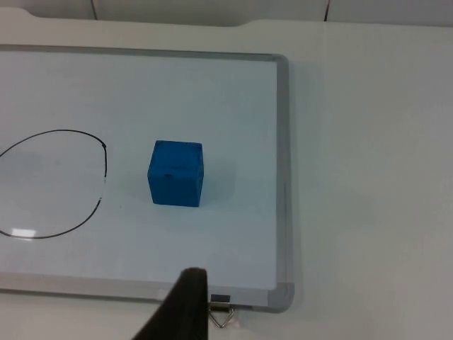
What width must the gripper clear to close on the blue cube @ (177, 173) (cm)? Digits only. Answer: 5.8
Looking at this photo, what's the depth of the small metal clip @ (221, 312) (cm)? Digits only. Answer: 39.2
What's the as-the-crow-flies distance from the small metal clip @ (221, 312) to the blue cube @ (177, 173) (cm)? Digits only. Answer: 13.7
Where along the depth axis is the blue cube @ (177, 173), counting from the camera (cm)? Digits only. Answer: 42.4
